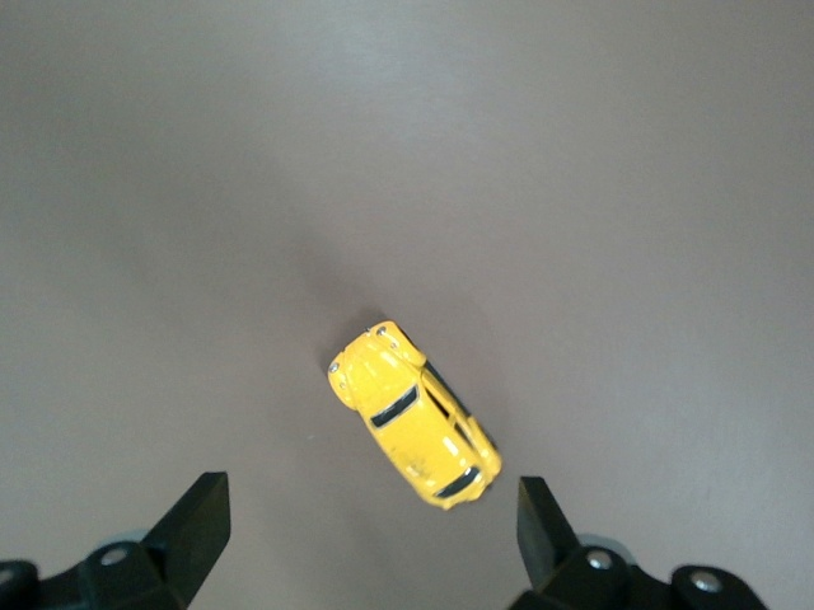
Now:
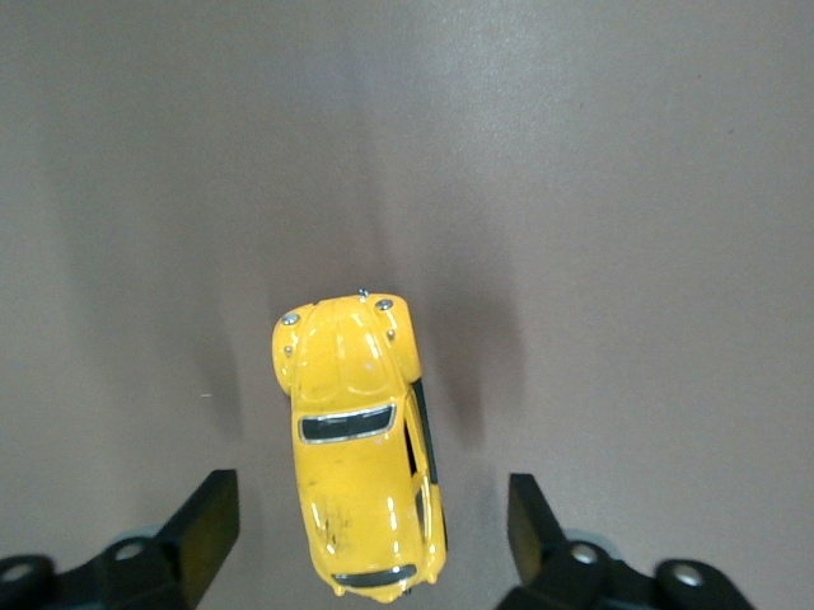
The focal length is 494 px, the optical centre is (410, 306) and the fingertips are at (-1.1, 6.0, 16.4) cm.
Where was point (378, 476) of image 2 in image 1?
[426, 427]
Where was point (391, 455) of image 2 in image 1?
[427, 412]
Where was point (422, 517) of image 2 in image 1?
[466, 437]
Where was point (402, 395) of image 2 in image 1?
[418, 376]
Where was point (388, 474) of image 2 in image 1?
[431, 423]
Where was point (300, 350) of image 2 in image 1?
[349, 381]
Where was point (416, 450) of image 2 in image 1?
[443, 402]
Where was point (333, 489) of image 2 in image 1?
[406, 446]
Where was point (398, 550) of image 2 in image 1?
[465, 463]
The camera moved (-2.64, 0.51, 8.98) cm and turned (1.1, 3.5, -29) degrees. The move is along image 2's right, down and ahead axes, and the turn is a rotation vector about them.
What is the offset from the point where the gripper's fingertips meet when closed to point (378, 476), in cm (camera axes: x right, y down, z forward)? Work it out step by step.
Same point in image 1: (426, 427)
Lens distortion: small
Without the rotation = (426, 427) rotated by (-1.1, -3.5, 29) degrees = (334, 422)
Parallax in y = 422 − 476 = -54 px
Pixels from centre = 422 − 306 = 116 px
Depth = (focal length × move down − pixels from centre × move ahead) ÷ parallax = (494 × 0.51 − 116 × 8.98) ÷ (-54) = (251.94 − 1041.68) ÷ (-54) = -789.74 ÷ (-54) = 14.6 cm
Right of the camera = (x − centre x) × depth ÷ focal length = (378 − 410) × 14.6 ÷ 494 = -0.9 cm
Down from the camera = (y − centre y) × depth ÷ focal length = (476 − 306) × 14.6 ÷ 494 = 5.0 cm
From the fingertips = (right, down, depth) − fingertips = (-0.9, 5.0, 14.6) − (-1.1, 6.0, 16.4) = (0.2, -1.0, -1.8) cm
Is that point where the fingertips would close? maybe
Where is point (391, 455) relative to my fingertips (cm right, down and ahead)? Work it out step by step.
Same point in image 1: (427, 412)
Lens distortion: small
Without the rotation = (427, 412) rotated by (-1.1, -3.5, 29) degrees = (342, 409)
Parallax in x = 342 − 391 = -49 px
Pixels from centre = 342 − 410 = -68 px
Depth = (focal length × move right − pixels from centre × move ahead) ÷ parallax = (494 × (-2.64) − (-68) × 8.98) ÷ (-49) = (-1304.16 − (-610.64)) ÷ (-49) = -693.52 ÷ (-49) = 14.2 cm
Right of the camera = (x − centre x) × depth ÷ focal length = (391 − 410) × 14.2 ÷ 494 = -0.5 cm
Down from the camera = (y − centre y) × depth ÷ focal length = (455 − 306) × 14.2 ÷ 494 = 4.3 cm
From the fingertips = (right, down, depth) − fingertips = (-0.5, 4.3, 14.2) − (-1.1, 6.0, 16.4) = (0.6, -1.7, -2.2) cm
Is that point where the fingertips would close? no
